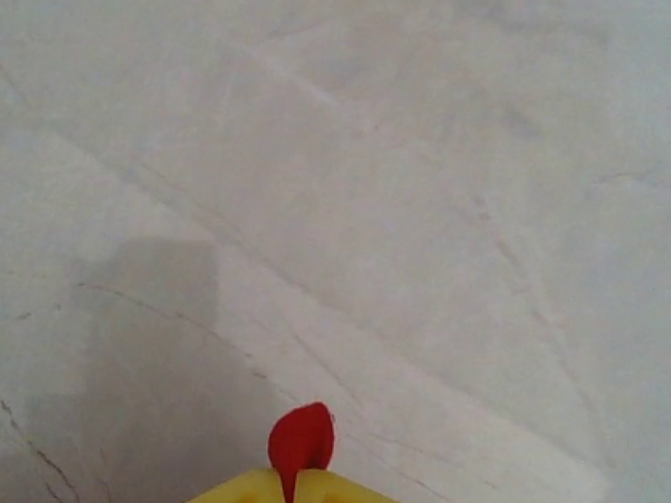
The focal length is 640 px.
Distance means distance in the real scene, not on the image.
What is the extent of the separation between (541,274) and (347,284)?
50mm

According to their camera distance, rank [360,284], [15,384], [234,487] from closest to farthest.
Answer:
[234,487] → [15,384] → [360,284]

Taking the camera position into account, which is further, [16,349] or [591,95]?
[591,95]

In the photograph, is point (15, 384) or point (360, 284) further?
point (360, 284)

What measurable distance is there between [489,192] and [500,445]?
0.062 m

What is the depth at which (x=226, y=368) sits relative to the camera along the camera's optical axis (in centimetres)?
13.8

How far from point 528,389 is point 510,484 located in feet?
0.077

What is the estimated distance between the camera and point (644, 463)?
0.547ft

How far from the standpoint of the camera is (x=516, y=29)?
0.163 metres

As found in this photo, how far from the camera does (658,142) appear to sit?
17.4cm

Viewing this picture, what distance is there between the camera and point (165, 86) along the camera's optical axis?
0.138m

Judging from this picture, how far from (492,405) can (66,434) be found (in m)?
0.098

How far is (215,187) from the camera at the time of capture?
0.140m

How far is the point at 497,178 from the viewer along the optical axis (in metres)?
0.159

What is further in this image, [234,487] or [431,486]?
[431,486]

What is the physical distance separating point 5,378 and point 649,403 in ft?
0.511

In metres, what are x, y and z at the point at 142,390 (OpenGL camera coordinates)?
(-0.041, -0.030, -0.133)

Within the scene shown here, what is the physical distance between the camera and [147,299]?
0.134m

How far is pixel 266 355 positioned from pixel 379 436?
0.108ft

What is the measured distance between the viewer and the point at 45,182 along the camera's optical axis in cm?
12.9

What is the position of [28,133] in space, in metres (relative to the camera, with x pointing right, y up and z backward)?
(-0.065, 0.025, -0.129)

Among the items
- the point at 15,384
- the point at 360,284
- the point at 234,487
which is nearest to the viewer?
the point at 234,487

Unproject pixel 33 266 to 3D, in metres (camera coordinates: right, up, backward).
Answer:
(-0.063, -0.003, -0.128)
